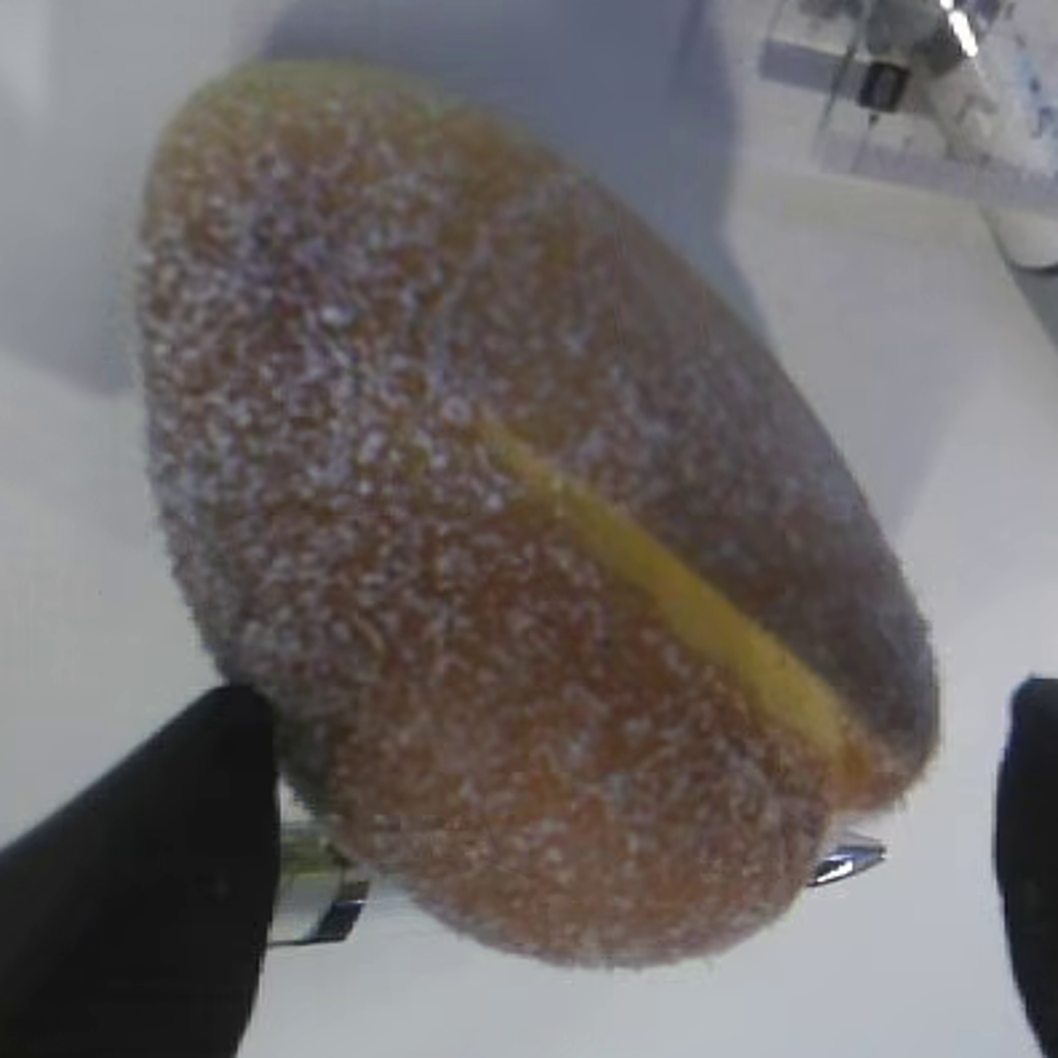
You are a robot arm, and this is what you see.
gripper aperture needed for the bread near (522, 610)? Use a full sentence.
Measured across, the bread near (522, 610) comes to 5.3 cm.
What is the maximum extent of the bread near (522, 610)? Use a full sentence.
The true length of the bread near (522, 610), not its pixel size, is 9.2 cm.
From where this photo was taken, how far away is the bread near (522, 610)? Use a full sentence.
Measured from the camera, the bread near (522, 610) is 10.3 cm away.
